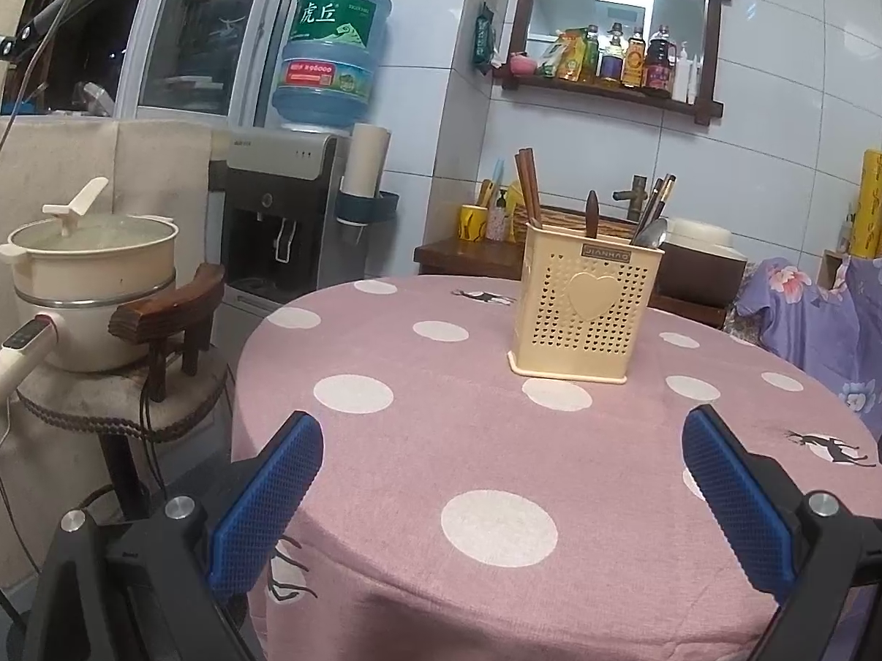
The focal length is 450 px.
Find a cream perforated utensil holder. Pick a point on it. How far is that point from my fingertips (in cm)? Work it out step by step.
Where the fingertips would meet: at (501, 400), depth ≈ 13.1 cm
Cream perforated utensil holder: at (584, 289), depth ≈ 45.3 cm
Ahead = object depth − fingertip depth = 45.3 − 13.1 = 32.2 cm
Right of the fingertips ≈ 8.4 cm
Down from the fingertips ≈ -2.9 cm
Straight-line distance = √(ahead² + right² + down²) = √(32.2² + 8.4² + (-2.9)²) = 33.4 cm
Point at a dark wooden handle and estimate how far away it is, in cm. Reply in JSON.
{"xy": [158, 316], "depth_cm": 39.0}
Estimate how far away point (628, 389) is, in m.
0.476
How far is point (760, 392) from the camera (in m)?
0.510
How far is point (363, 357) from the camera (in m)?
0.443
